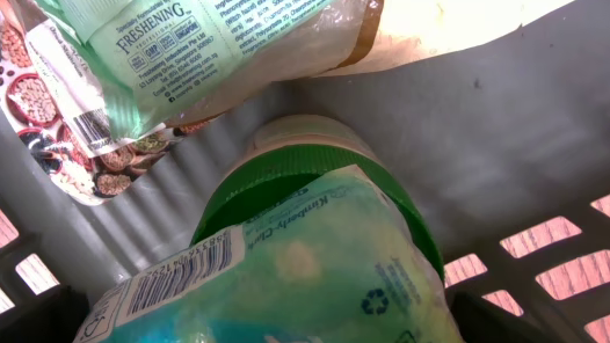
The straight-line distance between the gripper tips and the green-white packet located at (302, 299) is 0.033m.
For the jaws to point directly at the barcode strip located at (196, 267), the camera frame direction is up.
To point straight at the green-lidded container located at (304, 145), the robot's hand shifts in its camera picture up.
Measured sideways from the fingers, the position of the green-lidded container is 0.013m right.
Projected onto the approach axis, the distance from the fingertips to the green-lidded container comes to 0.030m.
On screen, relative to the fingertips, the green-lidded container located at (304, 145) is higher.
